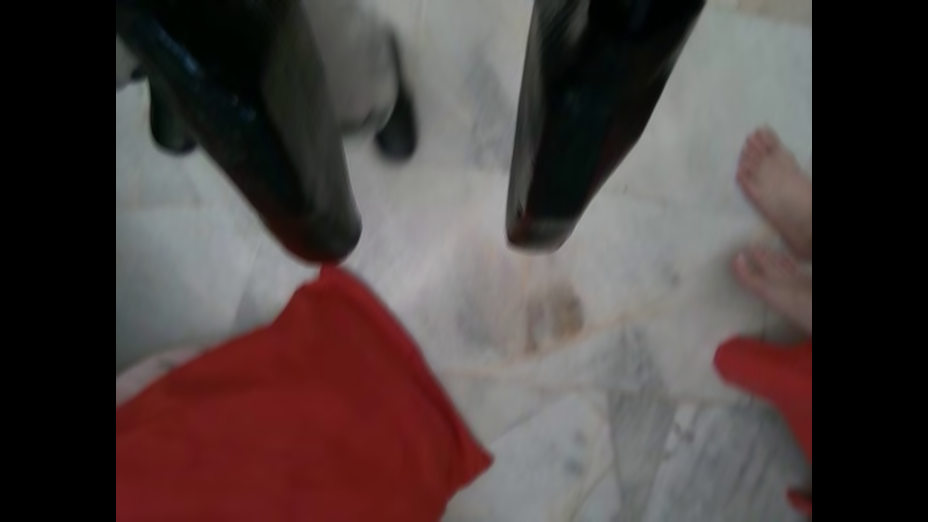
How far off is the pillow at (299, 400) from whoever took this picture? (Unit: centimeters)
46.1 cm
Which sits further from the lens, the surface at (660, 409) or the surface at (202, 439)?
the surface at (660, 409)
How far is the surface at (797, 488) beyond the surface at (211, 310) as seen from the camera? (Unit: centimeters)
10.7 cm
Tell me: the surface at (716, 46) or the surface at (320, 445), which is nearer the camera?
the surface at (320, 445)
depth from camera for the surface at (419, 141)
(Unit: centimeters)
65.2 cm
